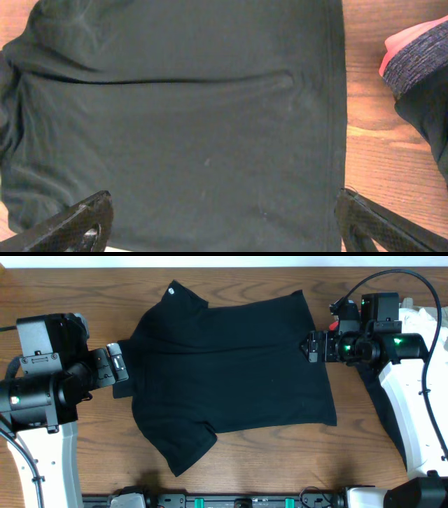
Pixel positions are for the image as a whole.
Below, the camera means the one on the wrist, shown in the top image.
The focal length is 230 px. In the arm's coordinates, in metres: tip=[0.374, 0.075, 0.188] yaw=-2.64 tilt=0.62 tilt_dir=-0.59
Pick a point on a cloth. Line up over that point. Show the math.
Cloth: pixel (183, 120)
Spot straight below the gripper: (271, 170)
Error right in the picture: about -0.123 m
Error up in the picture: about 0.067 m
Picture right, in the arm's axes = (cos(yaw), sin(yaw)) = (cos(-2.64), sin(-2.64)) = (-0.877, -0.481)
Picture up, in the arm's axes = (-sin(yaw), cos(yaw)) = (0.481, -0.877)
Move = error right * picture right + error up * picture up = -0.123 * (-0.877, -0.481) + 0.067 * (0.481, -0.877) = (0.140, 0.000) m
Goal = tip + move = (0.374, 0.075) + (0.140, 0.000) = (0.514, 0.075) m
Distance to move = sqrt(0.140^2 + 0.000^2) = 0.140 m
Already lined up (within 0.02 m)? 0.140 >= 0.02, so no
